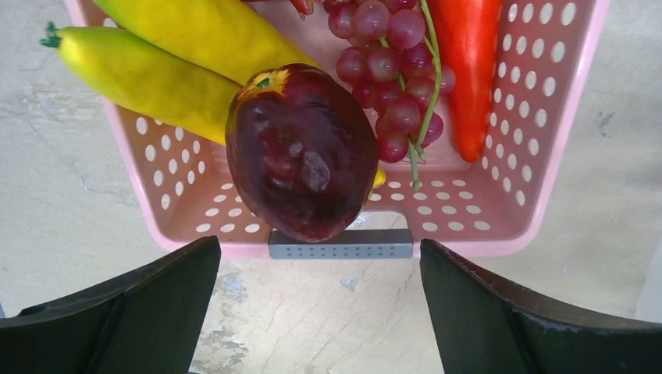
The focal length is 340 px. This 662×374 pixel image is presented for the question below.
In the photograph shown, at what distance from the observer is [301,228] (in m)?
0.155

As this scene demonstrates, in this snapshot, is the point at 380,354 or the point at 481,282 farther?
the point at 380,354

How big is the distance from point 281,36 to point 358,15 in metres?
0.041

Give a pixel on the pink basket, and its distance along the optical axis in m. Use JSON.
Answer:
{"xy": [539, 117], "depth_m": 0.162}

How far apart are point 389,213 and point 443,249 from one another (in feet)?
0.295

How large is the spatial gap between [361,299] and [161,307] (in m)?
0.245

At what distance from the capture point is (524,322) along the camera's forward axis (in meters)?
0.068

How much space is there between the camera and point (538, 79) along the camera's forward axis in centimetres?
16.1

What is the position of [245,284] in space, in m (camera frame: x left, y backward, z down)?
(0.084, -0.316, 0.090)

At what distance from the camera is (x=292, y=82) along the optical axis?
136 millimetres

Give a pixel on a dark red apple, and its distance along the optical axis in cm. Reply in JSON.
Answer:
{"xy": [300, 152], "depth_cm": 13.5}

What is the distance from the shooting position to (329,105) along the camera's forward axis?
13.8cm

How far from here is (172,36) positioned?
0.423 ft

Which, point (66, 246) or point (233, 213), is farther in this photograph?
point (66, 246)

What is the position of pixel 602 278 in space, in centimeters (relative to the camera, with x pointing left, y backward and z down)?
(-23.9, -29.8, 8.1)

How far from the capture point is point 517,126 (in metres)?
0.180

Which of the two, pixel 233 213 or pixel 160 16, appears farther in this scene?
pixel 233 213

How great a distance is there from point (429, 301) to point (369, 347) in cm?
25.3

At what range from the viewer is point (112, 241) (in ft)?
0.977
